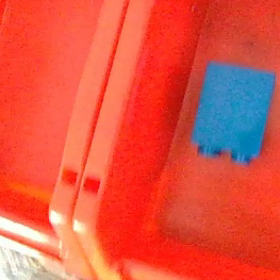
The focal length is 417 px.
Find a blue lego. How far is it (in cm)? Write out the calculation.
Pixel: (234, 110)
Edges: (225, 152), (241, 66)
Span in the image = sqrt((241 - 225)^2 + (152 - 66)^2) = 87 px
Actual span ≈ 3.9 cm
Depth = focal length * actual span / span in the image = 417 * 3.9 / 87 = 18.7 cm
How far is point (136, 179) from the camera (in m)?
0.188
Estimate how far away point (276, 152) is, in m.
0.215
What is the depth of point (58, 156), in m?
0.240
